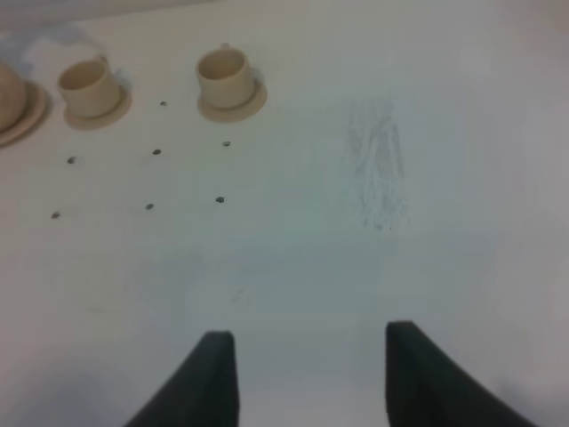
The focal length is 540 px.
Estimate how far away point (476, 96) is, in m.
0.512
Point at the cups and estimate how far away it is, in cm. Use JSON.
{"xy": [89, 87], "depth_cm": 54.5}
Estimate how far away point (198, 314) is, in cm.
41.0
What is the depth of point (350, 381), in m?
0.359
